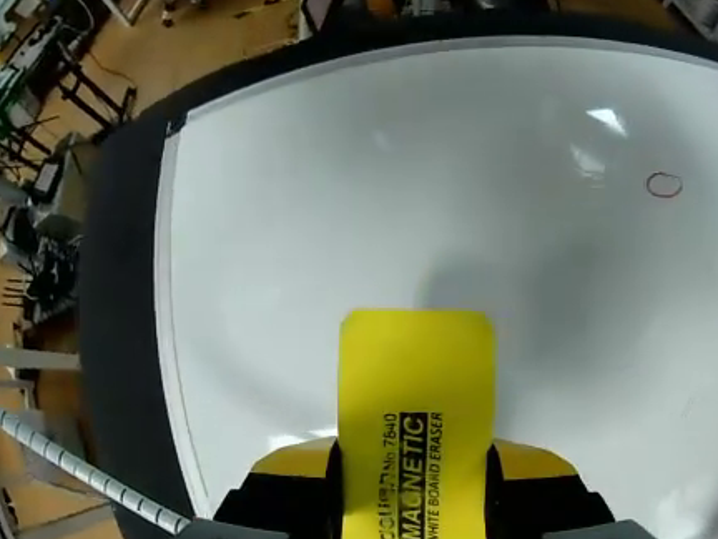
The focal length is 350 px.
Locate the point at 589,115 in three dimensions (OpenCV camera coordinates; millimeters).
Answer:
(164, -119, 200)

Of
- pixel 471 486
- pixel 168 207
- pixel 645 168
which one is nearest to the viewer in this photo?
pixel 471 486

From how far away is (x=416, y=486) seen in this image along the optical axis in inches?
3.25

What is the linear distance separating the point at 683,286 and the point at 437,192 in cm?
18.2

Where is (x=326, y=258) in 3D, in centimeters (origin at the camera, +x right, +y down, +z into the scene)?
(-2.0, -0.7, 21.0)

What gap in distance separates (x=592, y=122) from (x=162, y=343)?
350 millimetres

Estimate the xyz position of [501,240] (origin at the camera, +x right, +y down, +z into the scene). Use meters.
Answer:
(0.082, -0.018, 0.192)

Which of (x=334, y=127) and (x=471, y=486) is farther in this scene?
(x=334, y=127)

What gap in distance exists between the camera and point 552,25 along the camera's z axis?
9.08 inches

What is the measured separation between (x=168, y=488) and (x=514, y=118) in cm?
36.5

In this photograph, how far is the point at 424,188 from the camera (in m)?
0.209

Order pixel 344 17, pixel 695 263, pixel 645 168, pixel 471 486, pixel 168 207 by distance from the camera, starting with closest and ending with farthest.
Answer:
pixel 471 486 → pixel 695 263 → pixel 645 168 → pixel 168 207 → pixel 344 17

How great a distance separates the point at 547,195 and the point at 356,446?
0.185m

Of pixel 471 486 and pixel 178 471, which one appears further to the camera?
pixel 178 471

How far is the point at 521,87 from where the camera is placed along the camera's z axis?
216 millimetres

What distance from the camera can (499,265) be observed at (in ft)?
0.619

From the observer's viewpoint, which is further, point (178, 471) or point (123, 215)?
point (123, 215)

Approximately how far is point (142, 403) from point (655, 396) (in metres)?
0.358

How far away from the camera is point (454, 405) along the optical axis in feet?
0.287

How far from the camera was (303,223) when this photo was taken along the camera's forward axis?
21.9cm

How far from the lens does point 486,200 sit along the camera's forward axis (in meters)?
0.200

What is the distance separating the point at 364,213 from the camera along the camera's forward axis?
0.696ft

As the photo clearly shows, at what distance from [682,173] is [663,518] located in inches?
10.19
